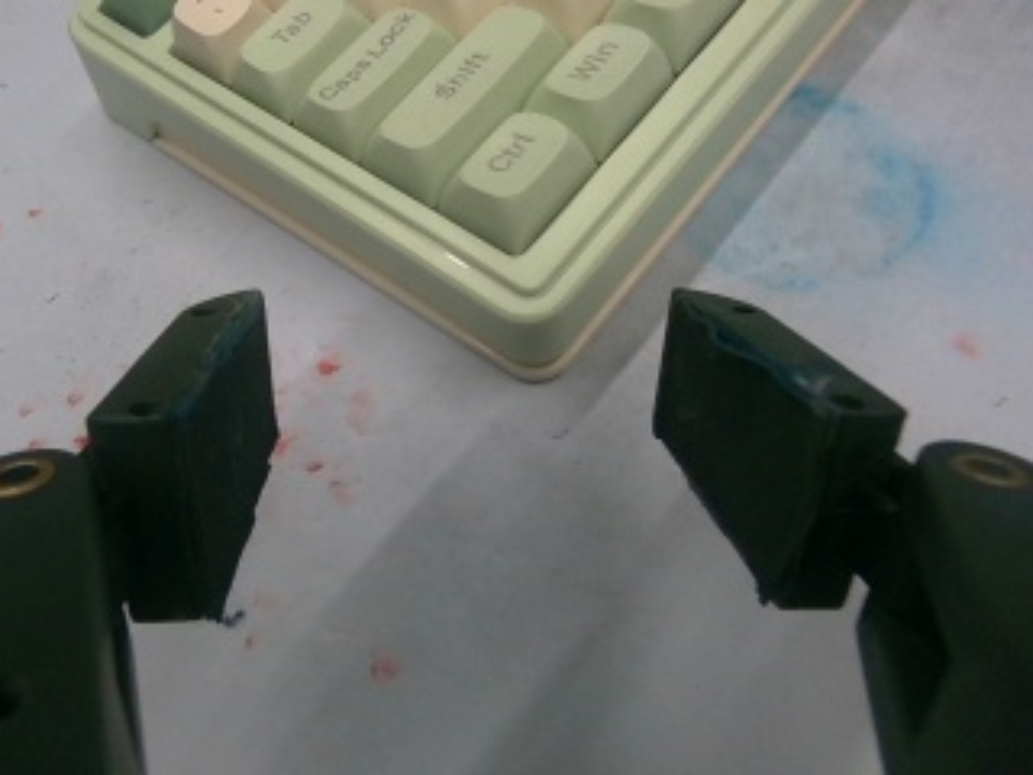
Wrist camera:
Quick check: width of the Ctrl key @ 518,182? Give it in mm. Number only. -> 22
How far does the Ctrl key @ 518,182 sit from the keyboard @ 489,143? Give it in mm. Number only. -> 11
